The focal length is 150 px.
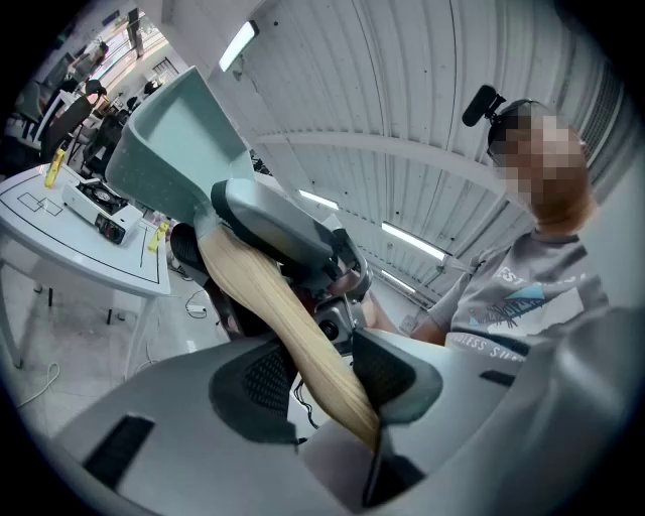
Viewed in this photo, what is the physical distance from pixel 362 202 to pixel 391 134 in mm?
1674

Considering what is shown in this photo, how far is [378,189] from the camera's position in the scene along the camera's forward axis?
2395mm

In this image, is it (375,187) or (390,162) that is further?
(375,187)

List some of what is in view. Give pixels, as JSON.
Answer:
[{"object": "pale wooden handle", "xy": [277, 312]}]

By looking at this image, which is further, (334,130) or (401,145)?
(334,130)

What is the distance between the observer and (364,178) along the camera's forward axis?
2397 millimetres

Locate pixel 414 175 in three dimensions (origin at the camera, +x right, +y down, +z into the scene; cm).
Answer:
(116.7, -106.3, 166.5)

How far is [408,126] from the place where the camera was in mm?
1170

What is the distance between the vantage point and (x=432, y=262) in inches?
116.43

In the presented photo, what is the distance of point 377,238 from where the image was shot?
3.95m

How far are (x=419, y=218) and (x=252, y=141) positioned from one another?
431.1 cm

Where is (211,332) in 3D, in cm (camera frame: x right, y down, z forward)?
(-119.4, 78.5, 128.8)

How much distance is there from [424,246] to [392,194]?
976 millimetres

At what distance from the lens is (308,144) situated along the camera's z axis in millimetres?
2447

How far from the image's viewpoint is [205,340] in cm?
115.6

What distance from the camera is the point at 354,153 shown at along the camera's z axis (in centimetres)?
202.6

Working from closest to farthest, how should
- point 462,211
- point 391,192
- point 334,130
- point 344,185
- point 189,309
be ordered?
1. point 189,309
2. point 462,211
3. point 334,130
4. point 391,192
5. point 344,185

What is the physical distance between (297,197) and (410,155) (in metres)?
3.92
